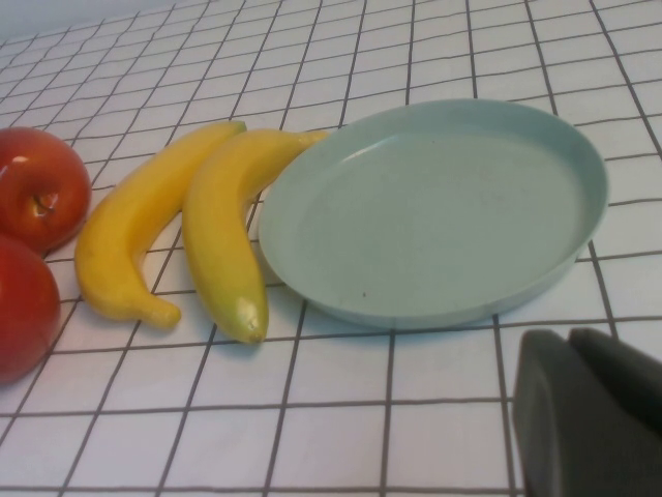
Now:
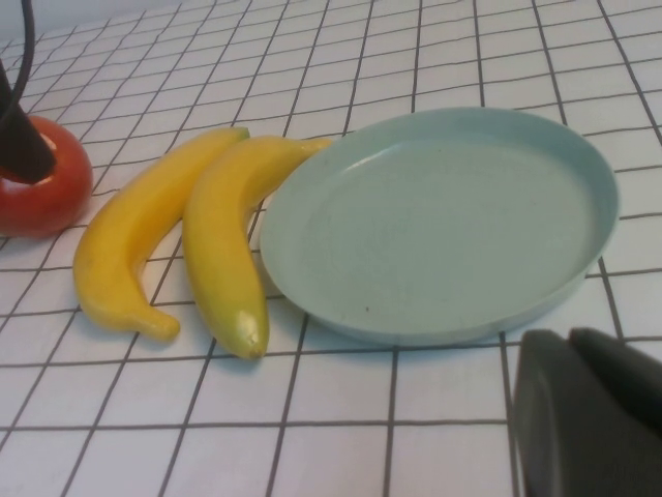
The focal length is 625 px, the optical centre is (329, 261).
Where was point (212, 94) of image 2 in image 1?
[209, 90]
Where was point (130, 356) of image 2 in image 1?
[133, 344]
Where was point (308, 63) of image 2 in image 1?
[304, 59]
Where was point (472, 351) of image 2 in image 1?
[466, 333]
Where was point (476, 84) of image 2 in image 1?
[469, 77]
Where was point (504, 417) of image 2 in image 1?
[498, 396]
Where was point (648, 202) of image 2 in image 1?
[636, 189]
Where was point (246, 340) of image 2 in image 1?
[247, 324]
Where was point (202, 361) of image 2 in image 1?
[203, 348]
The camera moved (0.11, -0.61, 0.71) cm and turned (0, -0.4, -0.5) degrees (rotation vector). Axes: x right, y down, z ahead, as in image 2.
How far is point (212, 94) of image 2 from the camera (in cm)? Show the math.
Match in image 1: (209, 90)
Lens distortion: small
With the camera's turn undone = (209, 90) rotated by (0, 0.4, 0.5) degrees = (215, 89)
Disparity in y = 89 - 94 = -5 px, too small to triangulate
Depth by eye: about 54.1 cm
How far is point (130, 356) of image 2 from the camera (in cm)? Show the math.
Match in image 1: (133, 344)
Lens distortion: small
With the camera's turn undone = (133, 344) rotated by (0, 0.4, 0.5) degrees = (137, 342)
Disparity in y = 342 - 356 = -14 px
Pixels from centre = 342 - 261 = 81 px
Depth = (focal length * move down - pixels from centre * move ahead) / disparity = (625 * (-0.61) - 81 * 0.71) / (-14) = (-381.25 - 57.51) / (-14) = -438.76 / (-14) = 31.3 cm
